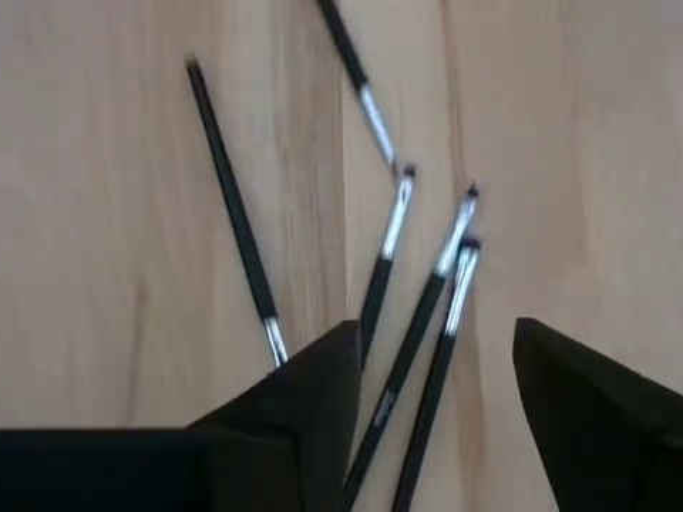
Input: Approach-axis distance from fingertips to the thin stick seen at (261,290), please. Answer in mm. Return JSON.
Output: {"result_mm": 48}
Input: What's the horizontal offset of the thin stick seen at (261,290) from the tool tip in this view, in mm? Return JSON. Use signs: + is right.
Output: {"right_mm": -55}
